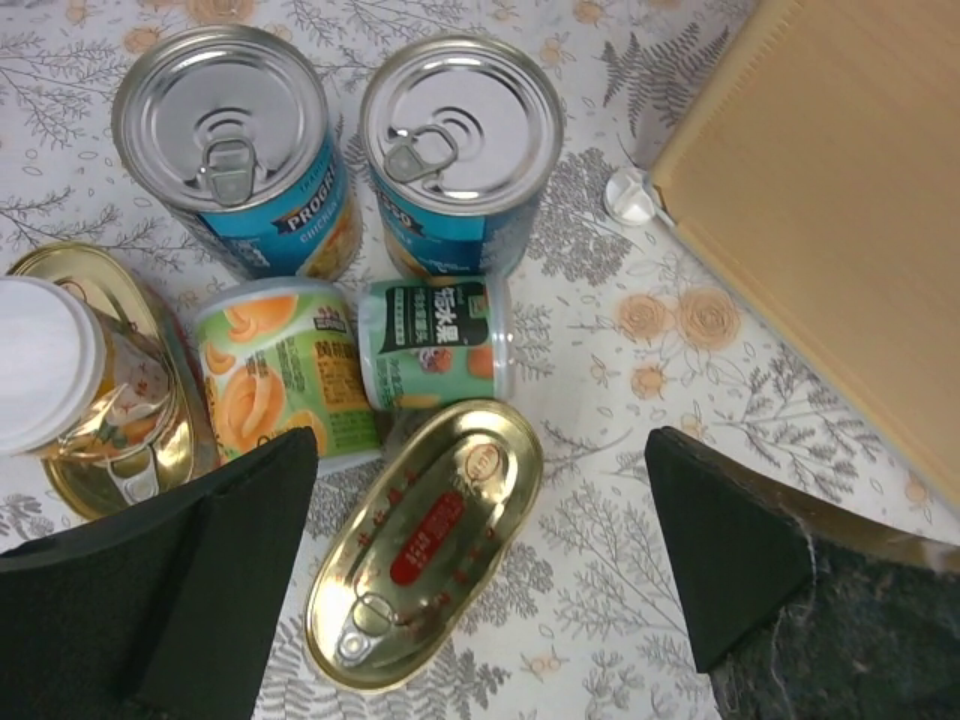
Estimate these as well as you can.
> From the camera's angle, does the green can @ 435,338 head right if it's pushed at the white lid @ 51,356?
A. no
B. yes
A
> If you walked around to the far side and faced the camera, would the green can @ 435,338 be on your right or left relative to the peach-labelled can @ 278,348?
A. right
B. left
B
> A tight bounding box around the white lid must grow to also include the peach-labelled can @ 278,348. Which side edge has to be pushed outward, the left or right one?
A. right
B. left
A
